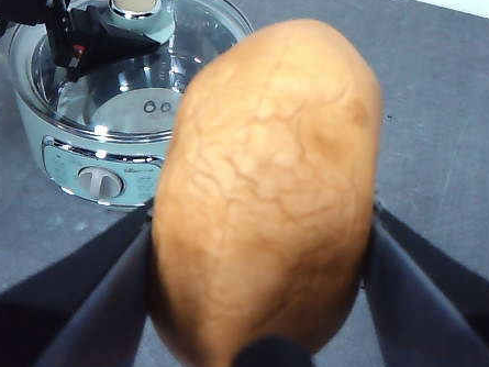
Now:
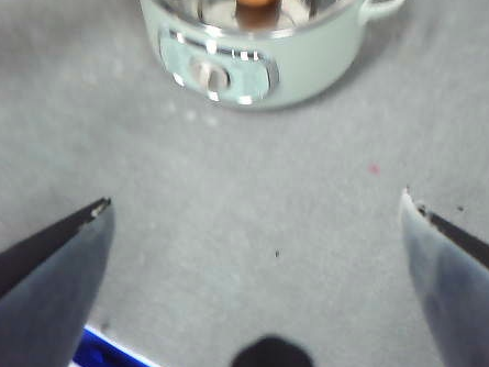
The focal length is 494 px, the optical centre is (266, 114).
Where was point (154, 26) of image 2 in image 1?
[36, 137]
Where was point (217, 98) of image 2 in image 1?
[109, 203]
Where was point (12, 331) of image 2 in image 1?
on the gripper
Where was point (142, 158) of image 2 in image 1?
hidden
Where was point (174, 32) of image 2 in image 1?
[59, 141]
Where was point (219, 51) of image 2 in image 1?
[110, 156]
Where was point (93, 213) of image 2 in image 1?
on the gripper
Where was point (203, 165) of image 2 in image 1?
hidden
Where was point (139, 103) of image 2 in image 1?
[20, 219]
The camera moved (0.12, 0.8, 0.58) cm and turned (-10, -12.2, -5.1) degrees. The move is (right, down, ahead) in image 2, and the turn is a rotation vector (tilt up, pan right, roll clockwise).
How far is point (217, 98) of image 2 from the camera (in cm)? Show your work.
In image 1: (109, 203)
Lens distortion: small
With the camera's turn undone = (109, 203) rotated by (10, 12.2, 5.1) degrees = (217, 105)
Disparity in y = 105 - 98 = 7 px, too small to triangulate
Depth by eye: about 49.0 cm
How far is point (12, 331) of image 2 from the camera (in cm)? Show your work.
In image 1: it moves with the camera, so can't triangulate
Depth by eye: about 8.4 cm
